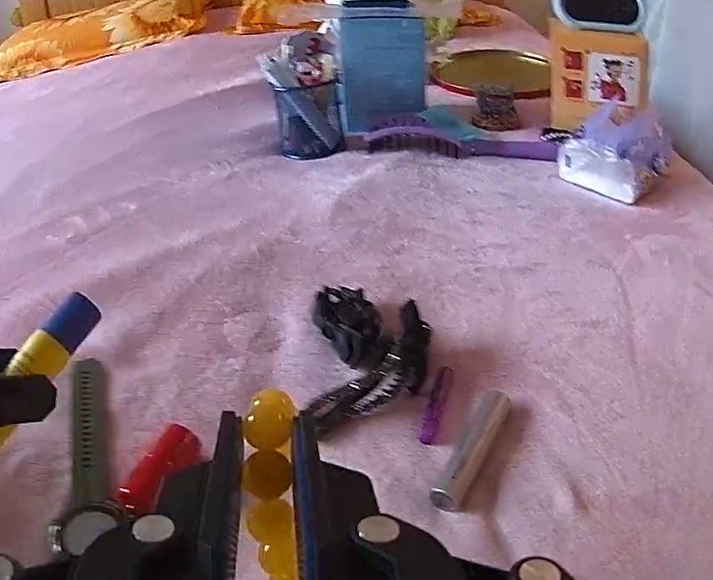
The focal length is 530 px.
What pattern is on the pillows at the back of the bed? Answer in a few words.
A large orange floral print
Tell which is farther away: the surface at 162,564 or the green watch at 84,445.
the green watch at 84,445
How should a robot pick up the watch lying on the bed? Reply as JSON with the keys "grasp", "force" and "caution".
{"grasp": "close the jaws across the width of the strap", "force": "gentle", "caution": "avoid scratching or pressing on the watch face"}
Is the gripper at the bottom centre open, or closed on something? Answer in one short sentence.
It is closed on a row of yellow beads.
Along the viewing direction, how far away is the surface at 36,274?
405 millimeters
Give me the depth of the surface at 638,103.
583 millimeters
